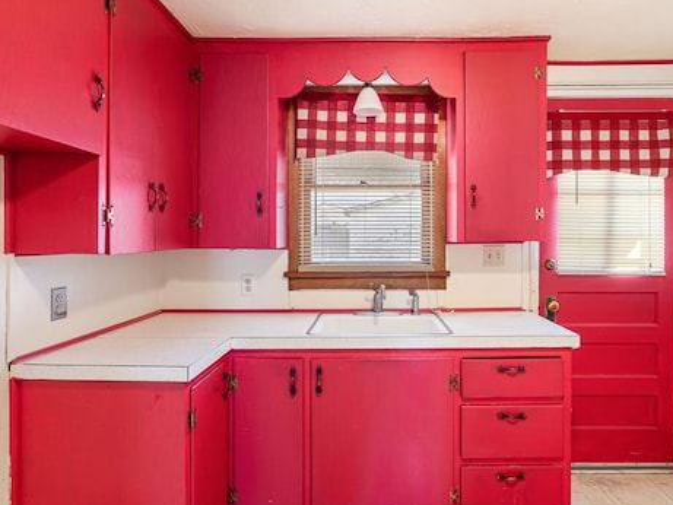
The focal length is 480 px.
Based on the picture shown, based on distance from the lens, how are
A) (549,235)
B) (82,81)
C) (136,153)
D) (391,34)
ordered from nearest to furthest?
(82,81) → (136,153) → (391,34) → (549,235)

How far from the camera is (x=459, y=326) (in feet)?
7.24

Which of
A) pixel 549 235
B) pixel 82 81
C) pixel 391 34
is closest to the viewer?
pixel 82 81

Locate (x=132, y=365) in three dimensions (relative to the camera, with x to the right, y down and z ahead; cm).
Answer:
(-67, 37, 163)

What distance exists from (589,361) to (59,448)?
8.34ft

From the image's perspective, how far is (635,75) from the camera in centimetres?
252

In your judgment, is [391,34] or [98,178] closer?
[98,178]

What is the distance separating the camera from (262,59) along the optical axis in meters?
2.32

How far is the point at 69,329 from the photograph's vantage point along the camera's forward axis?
193cm

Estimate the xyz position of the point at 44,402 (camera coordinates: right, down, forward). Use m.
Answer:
(-0.97, 0.50, 1.67)

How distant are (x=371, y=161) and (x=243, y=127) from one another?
0.72m

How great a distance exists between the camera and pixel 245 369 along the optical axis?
205 centimetres

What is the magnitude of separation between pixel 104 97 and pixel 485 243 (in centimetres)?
175

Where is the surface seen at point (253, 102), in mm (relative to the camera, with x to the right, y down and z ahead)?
(-405, -737, 2325)

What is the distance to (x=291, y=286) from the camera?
263 cm

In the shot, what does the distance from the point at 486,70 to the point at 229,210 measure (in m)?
1.43

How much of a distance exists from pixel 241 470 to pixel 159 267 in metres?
1.16

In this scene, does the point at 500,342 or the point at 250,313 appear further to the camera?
the point at 250,313

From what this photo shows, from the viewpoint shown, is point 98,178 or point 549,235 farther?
point 549,235

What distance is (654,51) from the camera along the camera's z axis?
2.38m

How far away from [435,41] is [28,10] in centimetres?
168

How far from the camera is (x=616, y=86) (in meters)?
2.53

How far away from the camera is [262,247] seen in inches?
93.6
